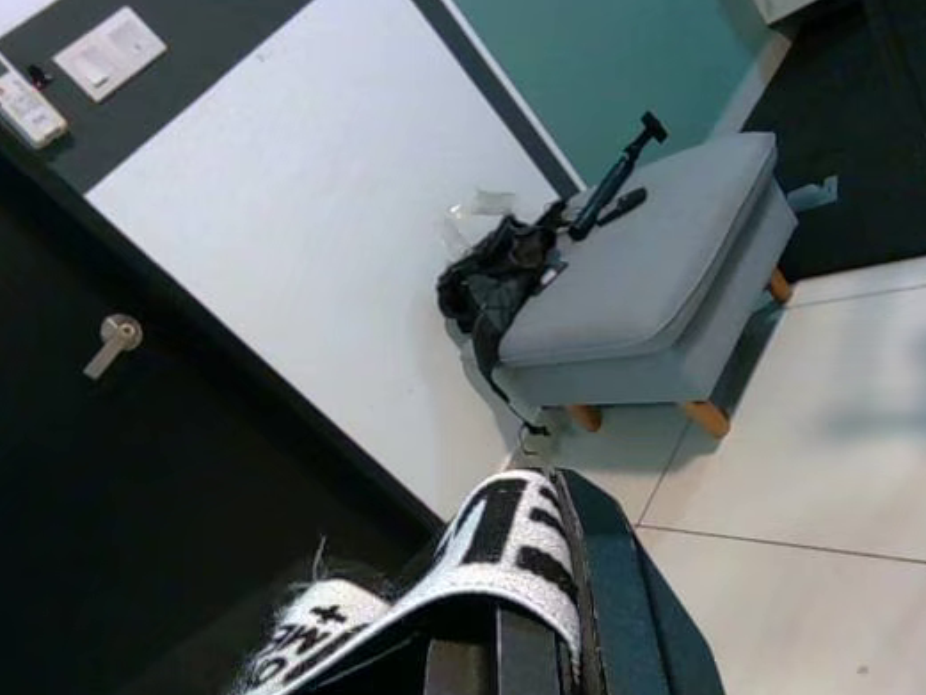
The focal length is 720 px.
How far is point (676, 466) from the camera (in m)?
1.25
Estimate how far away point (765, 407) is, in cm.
121.0
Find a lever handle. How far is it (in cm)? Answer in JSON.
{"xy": [112, 340], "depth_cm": 116.7}
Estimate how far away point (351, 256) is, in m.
1.28
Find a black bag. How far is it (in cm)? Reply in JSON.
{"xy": [498, 272], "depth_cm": 129.2}
